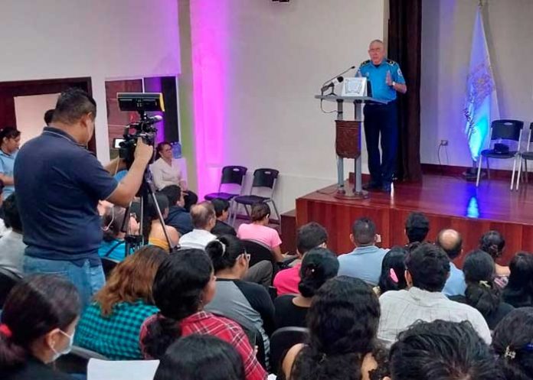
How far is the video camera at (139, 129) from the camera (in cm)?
327.3
